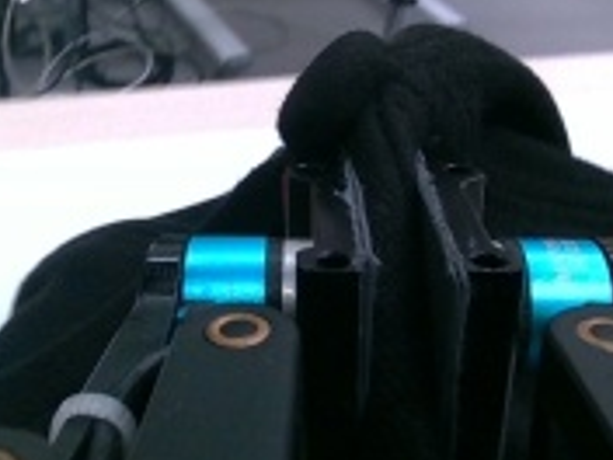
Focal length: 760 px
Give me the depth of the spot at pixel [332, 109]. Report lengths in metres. 0.128 metres
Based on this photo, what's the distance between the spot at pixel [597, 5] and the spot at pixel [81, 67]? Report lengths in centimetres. 152.9 centimetres
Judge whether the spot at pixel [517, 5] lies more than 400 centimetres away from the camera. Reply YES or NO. NO
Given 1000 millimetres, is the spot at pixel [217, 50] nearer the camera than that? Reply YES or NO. NO
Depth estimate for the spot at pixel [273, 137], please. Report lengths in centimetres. 35.4 centimetres
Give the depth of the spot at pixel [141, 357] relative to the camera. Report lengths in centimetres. 7.6 centimetres
